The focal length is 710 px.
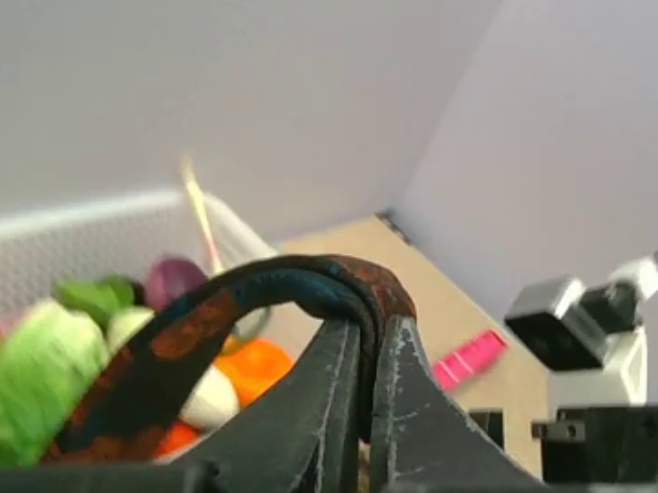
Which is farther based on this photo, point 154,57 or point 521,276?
point 521,276

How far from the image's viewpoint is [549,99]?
88.2 cm

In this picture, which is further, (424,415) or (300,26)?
(300,26)

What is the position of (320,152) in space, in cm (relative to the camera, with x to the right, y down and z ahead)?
(-0.8, -11.2, 84.6)

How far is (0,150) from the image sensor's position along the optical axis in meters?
0.56

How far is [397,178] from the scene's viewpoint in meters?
1.02

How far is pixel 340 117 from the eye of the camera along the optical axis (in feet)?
2.71

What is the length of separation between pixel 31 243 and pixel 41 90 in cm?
14.1

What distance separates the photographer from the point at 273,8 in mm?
641

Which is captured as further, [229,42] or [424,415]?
[229,42]

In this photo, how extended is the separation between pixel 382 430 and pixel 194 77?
0.59 m

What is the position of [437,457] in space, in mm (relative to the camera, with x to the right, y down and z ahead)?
(12, 23, 78)

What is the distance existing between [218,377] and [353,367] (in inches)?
19.43

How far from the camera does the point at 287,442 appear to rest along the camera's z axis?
3.27 inches

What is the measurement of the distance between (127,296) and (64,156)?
0.13 metres

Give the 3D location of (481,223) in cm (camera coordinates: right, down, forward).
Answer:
(21.5, -3.2, 98.9)

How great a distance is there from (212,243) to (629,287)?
0.49 metres

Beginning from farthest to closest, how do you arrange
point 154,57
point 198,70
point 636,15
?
point 636,15 → point 198,70 → point 154,57

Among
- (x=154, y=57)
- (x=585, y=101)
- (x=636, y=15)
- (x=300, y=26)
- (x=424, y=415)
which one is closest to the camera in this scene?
(x=424, y=415)

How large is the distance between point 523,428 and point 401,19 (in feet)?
1.58

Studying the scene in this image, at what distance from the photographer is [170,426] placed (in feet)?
0.39

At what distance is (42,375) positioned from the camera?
520mm

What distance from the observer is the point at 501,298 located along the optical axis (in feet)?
3.24
